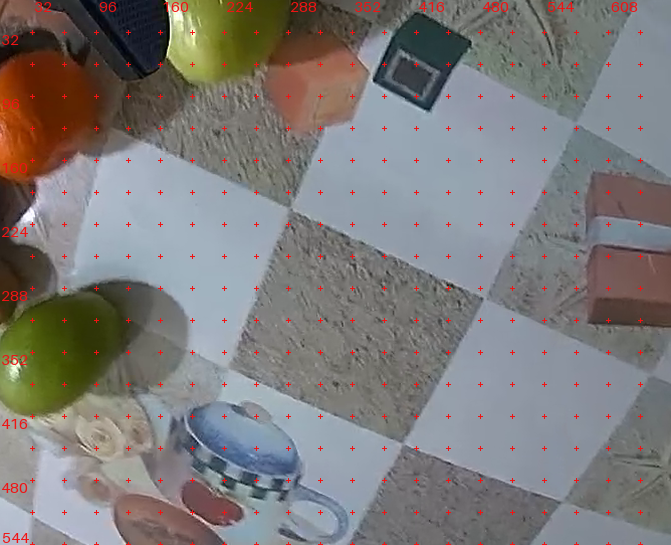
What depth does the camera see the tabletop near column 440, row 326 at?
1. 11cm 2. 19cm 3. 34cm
2.
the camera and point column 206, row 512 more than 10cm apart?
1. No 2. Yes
2.
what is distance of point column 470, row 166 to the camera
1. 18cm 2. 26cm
1.
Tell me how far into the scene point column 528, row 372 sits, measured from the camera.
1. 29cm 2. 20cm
2.
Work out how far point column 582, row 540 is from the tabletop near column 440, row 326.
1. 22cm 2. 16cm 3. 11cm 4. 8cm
3.
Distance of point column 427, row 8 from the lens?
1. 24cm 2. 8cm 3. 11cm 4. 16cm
4.
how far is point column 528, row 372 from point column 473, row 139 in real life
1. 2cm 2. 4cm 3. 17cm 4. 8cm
4.
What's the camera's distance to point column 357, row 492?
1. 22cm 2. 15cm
1.
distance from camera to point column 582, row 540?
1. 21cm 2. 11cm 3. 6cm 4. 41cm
1.
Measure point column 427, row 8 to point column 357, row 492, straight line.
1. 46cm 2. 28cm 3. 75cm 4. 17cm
4.
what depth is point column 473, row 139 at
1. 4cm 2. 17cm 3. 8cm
2.
